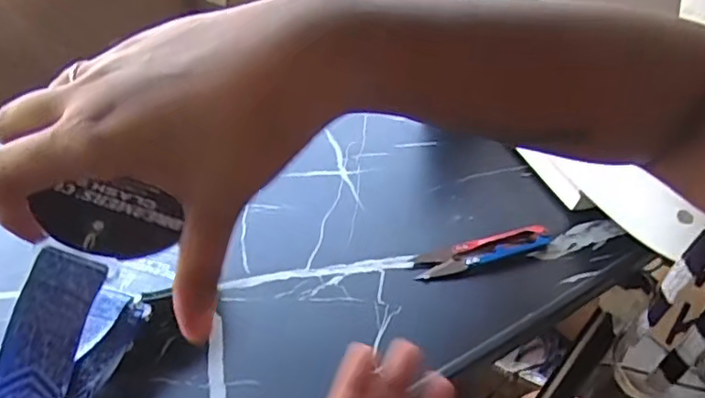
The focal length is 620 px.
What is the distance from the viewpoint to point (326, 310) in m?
0.393

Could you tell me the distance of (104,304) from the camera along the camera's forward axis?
34.3 cm

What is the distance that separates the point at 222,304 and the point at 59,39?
0.489 meters

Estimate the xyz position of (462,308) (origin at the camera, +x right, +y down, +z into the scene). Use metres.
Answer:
(0.071, 0.071, 0.401)

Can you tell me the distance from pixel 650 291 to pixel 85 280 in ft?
1.281

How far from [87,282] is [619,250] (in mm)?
352

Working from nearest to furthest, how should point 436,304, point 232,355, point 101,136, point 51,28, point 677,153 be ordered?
1. point 101,136
2. point 677,153
3. point 232,355
4. point 436,304
5. point 51,28

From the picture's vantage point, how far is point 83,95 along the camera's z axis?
227 mm

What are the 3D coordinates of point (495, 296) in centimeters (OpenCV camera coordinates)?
(9.4, 6.4, 40.7)

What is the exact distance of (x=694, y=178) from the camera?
0.306 metres

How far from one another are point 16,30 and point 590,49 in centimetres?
65.9

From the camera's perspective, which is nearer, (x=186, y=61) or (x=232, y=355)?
(x=186, y=61)

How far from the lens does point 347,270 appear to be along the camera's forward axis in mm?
419

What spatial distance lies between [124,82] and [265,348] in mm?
198

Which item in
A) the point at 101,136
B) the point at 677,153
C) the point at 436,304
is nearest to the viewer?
the point at 101,136

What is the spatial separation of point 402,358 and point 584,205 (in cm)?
25.1

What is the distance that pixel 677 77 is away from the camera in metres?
0.284

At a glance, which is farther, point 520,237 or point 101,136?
point 520,237

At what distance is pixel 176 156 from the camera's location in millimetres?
226

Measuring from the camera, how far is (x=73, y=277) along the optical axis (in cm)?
23.3

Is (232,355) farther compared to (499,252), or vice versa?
(499,252)

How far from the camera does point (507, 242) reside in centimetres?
43.7

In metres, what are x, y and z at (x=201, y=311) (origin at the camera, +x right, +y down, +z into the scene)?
(-0.061, 0.045, 0.252)
